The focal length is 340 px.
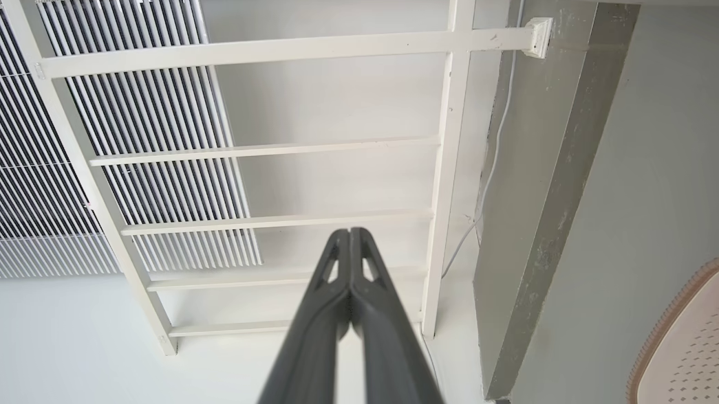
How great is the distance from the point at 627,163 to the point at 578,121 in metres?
0.118

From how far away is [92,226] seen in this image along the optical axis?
2.989 feet

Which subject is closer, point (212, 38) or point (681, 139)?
point (681, 139)

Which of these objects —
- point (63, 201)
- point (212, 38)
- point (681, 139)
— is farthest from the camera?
point (63, 201)

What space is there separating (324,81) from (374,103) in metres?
0.130

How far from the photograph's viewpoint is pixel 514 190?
725 mm

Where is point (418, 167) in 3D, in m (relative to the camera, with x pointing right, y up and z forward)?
(0.153, 0.089, 0.892)

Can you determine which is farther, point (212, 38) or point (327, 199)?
point (327, 199)

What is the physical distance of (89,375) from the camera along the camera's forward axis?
3.011 feet

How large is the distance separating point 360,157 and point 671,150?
0.590m

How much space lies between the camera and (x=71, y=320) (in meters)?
0.975

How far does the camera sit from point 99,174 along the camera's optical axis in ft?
2.351

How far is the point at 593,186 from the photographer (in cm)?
60.1

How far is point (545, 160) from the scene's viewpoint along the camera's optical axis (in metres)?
0.678

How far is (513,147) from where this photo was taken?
0.709 metres

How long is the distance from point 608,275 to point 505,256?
23.9 centimetres

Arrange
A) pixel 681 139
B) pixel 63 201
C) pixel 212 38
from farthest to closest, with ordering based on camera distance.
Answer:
pixel 63 201, pixel 212 38, pixel 681 139

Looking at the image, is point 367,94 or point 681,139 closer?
point 681,139

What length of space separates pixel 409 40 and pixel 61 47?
667 mm

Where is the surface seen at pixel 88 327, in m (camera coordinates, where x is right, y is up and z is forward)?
(-0.845, -0.392, 0.972)

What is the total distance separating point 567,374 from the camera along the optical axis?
0.698m

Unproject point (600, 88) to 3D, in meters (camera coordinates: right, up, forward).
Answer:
(0.394, 0.186, 0.573)

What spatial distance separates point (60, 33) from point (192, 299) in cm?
76.7
